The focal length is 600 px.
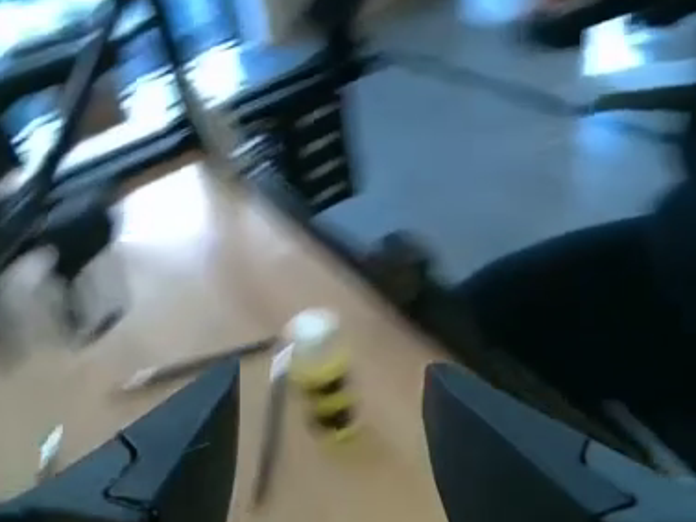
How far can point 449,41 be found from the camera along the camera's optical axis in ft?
10.886

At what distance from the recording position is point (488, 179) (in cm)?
219.7

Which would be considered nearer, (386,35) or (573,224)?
(573,224)

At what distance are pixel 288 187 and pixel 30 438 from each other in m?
0.551

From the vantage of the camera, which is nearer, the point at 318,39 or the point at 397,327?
the point at 397,327

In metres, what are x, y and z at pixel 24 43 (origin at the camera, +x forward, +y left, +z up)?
(1.079, 0.614, 0.416)

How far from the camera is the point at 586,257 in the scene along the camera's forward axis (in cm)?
70.5

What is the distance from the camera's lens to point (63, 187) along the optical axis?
72.7 centimetres

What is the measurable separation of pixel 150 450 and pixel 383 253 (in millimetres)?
422

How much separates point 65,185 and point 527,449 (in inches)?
30.34

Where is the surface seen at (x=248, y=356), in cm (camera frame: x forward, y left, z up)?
(48.2, 8.3, -7.9)

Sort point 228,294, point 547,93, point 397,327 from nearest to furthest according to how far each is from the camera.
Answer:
point 397,327 < point 228,294 < point 547,93

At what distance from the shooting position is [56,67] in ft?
3.401

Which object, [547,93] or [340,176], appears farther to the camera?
[547,93]

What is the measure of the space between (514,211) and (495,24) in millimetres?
1787

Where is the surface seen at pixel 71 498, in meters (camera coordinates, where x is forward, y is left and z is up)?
(0.056, 0.028, -0.024)

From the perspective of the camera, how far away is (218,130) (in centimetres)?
73.4

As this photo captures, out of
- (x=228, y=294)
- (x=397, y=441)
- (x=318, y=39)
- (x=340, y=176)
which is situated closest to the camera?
(x=397, y=441)

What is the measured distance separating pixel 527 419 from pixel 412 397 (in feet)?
1.178

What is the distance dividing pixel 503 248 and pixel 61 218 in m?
1.661

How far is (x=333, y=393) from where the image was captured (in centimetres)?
37.6

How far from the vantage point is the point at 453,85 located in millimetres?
2886

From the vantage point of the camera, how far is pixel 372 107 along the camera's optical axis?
2825 mm
